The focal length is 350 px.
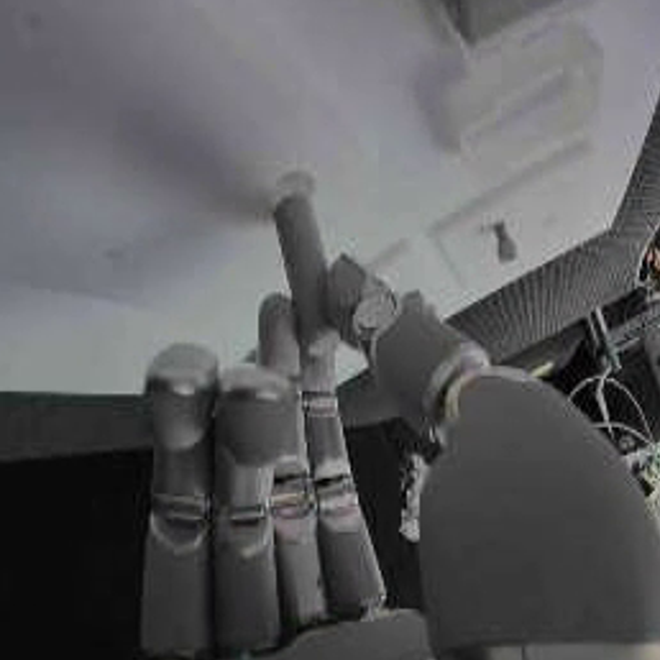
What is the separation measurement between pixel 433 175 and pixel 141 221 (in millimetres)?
136

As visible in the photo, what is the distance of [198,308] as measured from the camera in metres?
0.193

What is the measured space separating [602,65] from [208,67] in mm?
167

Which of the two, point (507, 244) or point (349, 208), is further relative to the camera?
point (507, 244)

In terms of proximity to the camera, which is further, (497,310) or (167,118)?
(497,310)

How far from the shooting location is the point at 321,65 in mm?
108

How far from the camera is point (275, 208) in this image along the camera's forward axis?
0.155 metres

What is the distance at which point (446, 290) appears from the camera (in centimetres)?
28.3

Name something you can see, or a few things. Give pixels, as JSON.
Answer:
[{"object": "board", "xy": [170, 60]}]

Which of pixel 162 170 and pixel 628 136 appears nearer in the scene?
pixel 162 170

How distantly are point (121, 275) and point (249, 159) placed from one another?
0.240ft

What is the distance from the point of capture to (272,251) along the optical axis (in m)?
0.180

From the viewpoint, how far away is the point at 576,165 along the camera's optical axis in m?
0.178

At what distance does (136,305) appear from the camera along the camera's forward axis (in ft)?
0.554

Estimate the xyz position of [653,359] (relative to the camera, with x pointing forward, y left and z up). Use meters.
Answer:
(0.872, -1.143, -0.026)

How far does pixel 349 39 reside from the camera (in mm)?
103

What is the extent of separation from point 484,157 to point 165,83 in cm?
14.7

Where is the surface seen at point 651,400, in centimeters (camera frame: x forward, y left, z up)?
(88.5, -116.6, -15.1)
